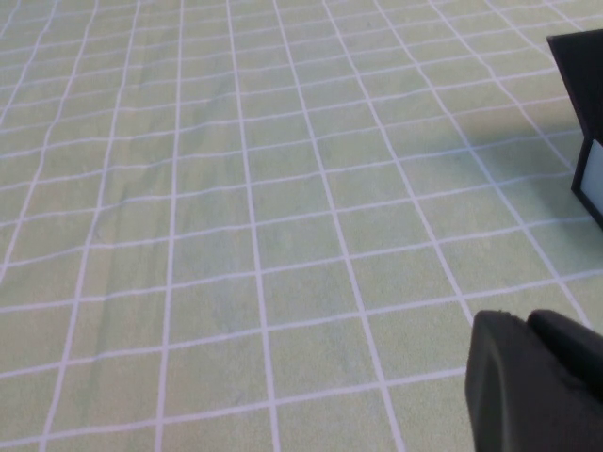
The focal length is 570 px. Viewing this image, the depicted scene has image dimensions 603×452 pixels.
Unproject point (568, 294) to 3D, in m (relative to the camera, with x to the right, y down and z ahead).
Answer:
(0.127, 0.028, 0.268)

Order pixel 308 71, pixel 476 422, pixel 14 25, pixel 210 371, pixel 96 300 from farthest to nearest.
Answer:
pixel 14 25 → pixel 308 71 → pixel 96 300 → pixel 210 371 → pixel 476 422

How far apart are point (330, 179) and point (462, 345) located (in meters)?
0.141

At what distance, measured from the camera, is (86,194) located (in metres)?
0.367

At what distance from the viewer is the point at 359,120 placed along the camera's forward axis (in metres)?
0.401

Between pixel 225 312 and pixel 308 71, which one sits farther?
pixel 308 71

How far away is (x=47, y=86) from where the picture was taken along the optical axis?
0.486m

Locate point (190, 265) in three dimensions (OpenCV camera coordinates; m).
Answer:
(-0.058, 0.017, 0.310)

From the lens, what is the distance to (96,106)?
452 millimetres

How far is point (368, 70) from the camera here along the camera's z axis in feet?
1.492

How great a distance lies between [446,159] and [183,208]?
0.543 ft

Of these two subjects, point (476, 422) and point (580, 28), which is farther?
point (580, 28)

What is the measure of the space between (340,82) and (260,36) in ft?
0.402

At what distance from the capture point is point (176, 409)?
245 millimetres

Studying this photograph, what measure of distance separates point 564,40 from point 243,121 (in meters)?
0.216

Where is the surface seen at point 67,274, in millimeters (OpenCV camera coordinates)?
(-126, 22, 314)

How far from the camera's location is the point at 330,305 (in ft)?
0.914

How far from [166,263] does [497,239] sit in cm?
17.8

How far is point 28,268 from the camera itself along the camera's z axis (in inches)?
12.60

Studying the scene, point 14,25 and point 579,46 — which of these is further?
point 14,25

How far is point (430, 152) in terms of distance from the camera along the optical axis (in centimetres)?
36.3

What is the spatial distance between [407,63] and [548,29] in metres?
0.125

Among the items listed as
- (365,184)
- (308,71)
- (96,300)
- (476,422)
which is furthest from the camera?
(308,71)
